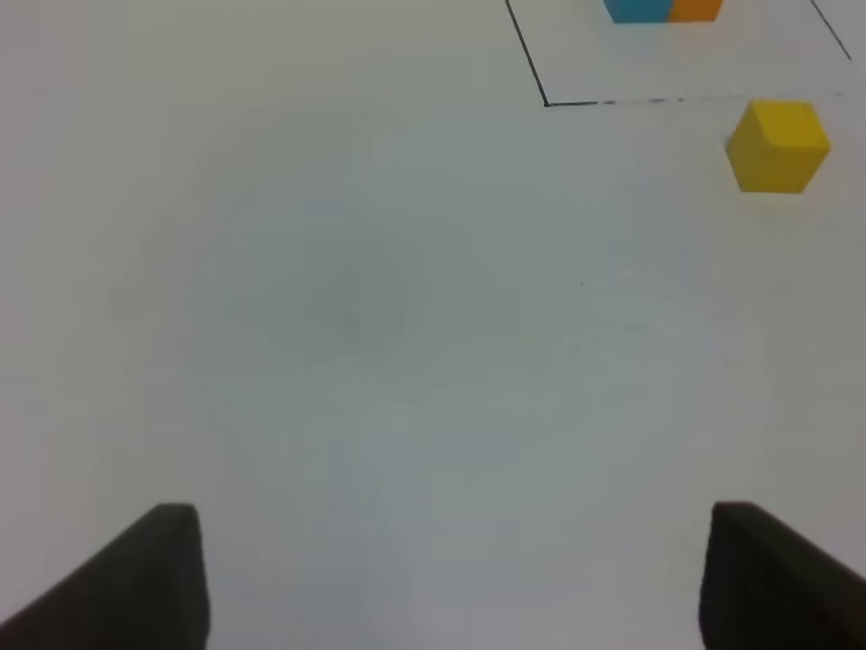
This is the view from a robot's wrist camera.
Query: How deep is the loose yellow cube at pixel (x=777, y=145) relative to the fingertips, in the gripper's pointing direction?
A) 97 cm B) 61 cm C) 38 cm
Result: C) 38 cm
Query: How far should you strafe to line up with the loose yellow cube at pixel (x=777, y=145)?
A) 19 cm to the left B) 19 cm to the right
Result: B) 19 cm to the right
